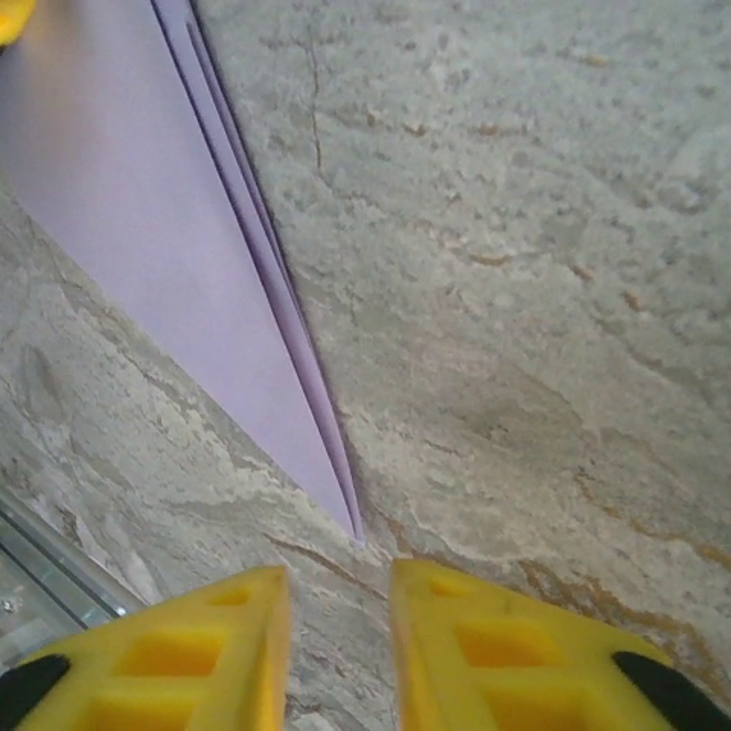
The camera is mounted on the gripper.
**Question:** Does the direction the gripper faces take it within 3 centimetres of the paper located at (124, 156)? Return a boolean.
**Answer:** False

